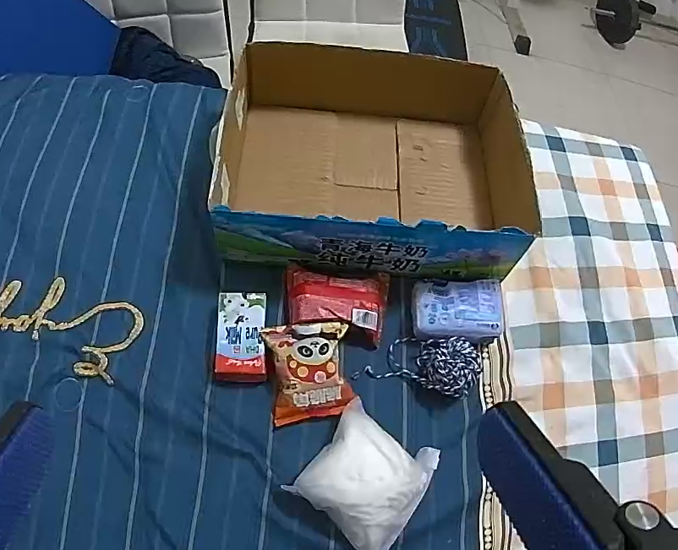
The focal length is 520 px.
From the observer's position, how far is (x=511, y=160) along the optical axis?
1.914 feet

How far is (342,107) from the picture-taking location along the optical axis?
67.3 centimetres

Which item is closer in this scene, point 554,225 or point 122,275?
point 122,275

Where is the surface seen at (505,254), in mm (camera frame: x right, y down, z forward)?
(178, -20, 534)

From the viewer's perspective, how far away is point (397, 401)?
521mm

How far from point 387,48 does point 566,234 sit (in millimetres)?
796

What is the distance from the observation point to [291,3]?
1181 millimetres

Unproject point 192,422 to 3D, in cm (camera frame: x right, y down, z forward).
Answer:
(-14.0, 14.6, 48.0)

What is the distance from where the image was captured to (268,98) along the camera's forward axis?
2.159ft

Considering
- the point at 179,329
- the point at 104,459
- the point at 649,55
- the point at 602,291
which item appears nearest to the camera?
the point at 104,459

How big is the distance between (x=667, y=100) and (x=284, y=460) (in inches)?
95.37

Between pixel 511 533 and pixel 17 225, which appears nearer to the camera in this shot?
pixel 511 533

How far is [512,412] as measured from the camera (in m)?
0.110

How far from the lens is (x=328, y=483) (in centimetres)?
42.9

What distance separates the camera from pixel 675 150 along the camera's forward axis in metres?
1.832

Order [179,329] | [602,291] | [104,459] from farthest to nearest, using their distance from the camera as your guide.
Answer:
1. [602,291]
2. [179,329]
3. [104,459]

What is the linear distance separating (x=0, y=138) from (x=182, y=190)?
274mm

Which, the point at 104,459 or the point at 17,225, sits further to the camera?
the point at 17,225

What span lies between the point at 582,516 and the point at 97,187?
0.622 metres

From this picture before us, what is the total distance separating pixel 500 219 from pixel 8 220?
600mm

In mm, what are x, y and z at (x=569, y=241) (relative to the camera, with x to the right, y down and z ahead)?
(303, -41, 632)

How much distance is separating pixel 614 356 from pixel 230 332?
1.489 feet

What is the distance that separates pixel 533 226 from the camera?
0.518 m
